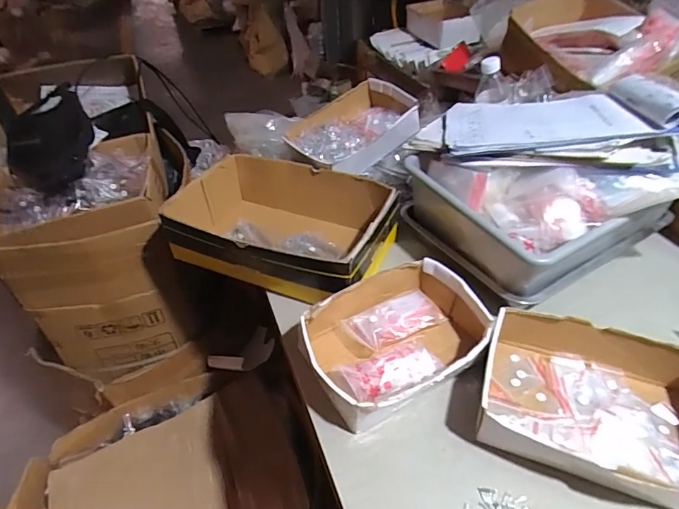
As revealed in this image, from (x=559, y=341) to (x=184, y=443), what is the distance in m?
0.853

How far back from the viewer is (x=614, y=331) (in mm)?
557

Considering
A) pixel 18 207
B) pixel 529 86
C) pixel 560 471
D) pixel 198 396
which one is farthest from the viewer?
pixel 198 396

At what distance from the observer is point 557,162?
0.621 m

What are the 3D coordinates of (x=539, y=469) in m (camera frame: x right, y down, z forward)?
(0.219, 0.235, 0.491)

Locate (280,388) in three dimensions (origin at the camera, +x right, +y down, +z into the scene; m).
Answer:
(-0.143, 0.324, 1.068)

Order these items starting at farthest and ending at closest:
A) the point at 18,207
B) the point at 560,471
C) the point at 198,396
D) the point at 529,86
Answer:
the point at 198,396, the point at 529,86, the point at 18,207, the point at 560,471

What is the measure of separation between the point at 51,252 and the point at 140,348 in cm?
29.8

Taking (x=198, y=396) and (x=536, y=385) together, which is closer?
(x=536, y=385)

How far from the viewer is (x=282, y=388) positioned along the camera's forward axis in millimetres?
1067

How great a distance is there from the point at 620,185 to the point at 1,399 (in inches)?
76.92

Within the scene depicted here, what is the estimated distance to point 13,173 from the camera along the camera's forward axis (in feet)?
2.969

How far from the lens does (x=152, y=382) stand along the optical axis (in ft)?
3.358

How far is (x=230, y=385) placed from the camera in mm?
1086

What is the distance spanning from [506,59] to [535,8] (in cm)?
16.5

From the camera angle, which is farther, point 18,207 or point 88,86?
point 88,86

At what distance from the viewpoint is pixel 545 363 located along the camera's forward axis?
585 mm

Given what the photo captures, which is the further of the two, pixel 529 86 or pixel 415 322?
pixel 529 86

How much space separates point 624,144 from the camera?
1.947 feet

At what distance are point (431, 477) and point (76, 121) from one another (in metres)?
0.976

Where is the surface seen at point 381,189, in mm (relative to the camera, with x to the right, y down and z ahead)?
(70, -111, 745)

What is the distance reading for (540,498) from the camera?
1.538 ft

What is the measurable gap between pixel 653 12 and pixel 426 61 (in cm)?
64.2
